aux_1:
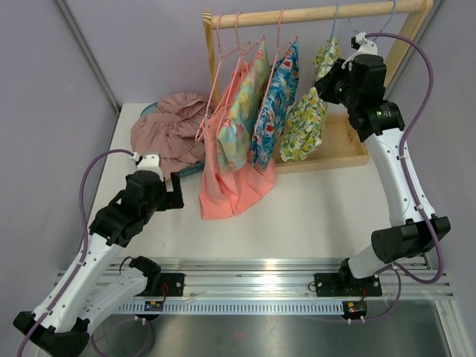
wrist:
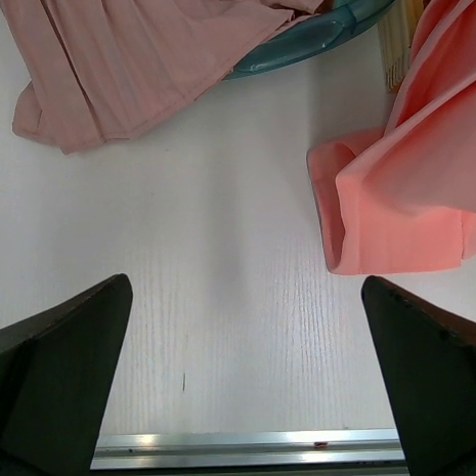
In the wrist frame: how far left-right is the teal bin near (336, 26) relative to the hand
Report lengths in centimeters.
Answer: 5.6 centimeters right
